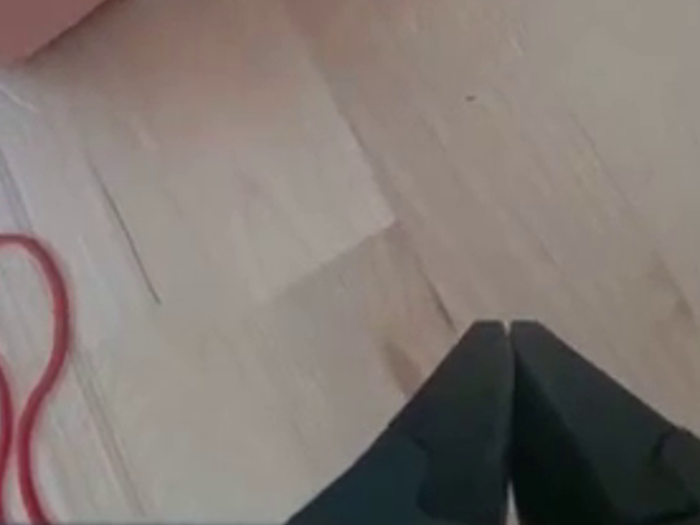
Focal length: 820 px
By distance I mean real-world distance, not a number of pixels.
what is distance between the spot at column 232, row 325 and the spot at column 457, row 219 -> 63 millimetres
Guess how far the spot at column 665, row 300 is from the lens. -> 165 millimetres
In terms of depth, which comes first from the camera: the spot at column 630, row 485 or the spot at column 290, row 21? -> the spot at column 630, row 485
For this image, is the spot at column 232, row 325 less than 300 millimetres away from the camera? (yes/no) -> yes
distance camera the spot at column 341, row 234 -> 195 millimetres
